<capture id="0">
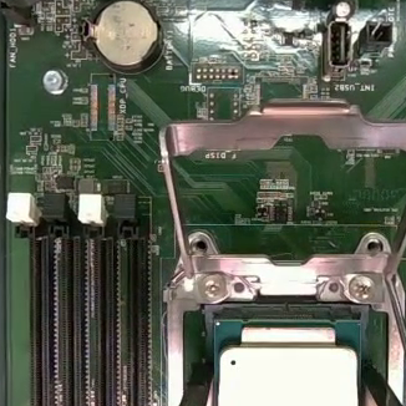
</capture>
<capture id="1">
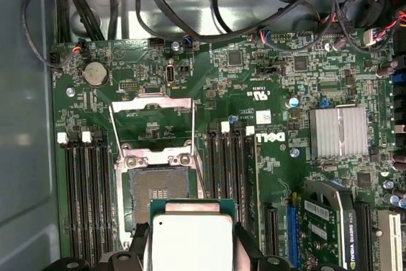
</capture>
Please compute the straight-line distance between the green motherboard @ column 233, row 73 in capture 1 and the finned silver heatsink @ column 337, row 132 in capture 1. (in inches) 4.0 inches
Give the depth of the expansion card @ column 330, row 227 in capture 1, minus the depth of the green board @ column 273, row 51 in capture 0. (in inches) 1.3 inches
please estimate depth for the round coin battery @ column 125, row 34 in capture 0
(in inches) 6.0 inches
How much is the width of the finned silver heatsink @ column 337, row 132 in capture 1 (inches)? 1.8 inches
